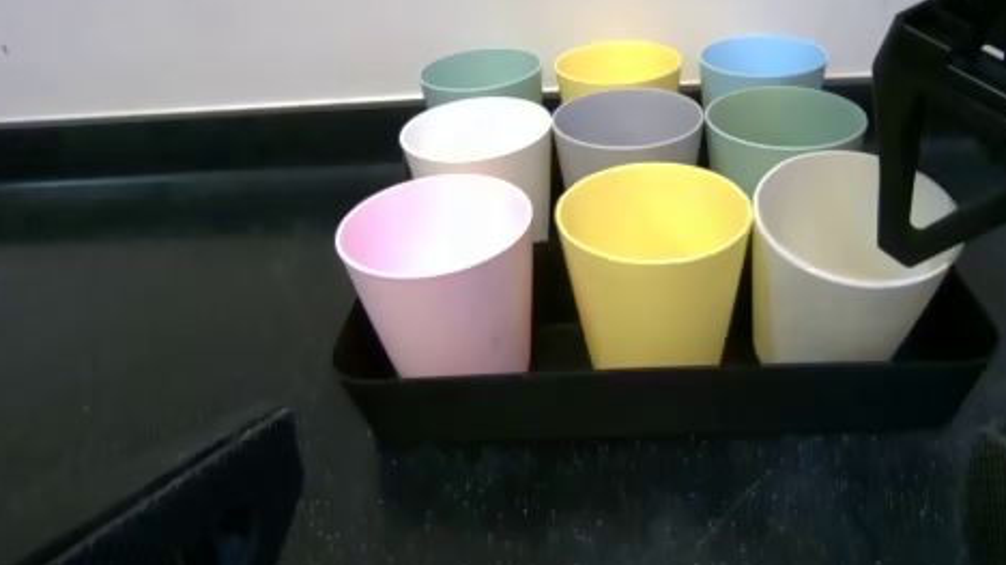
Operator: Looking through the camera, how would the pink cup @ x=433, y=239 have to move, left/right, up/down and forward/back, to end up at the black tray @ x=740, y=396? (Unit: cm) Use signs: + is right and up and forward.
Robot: 12.3, -6.1, -2.0
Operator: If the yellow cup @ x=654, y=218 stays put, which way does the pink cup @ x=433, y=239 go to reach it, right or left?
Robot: right
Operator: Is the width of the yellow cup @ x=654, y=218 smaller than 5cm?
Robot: No
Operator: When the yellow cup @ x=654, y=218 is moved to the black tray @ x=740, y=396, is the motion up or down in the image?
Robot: down
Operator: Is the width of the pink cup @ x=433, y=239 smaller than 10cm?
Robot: Yes
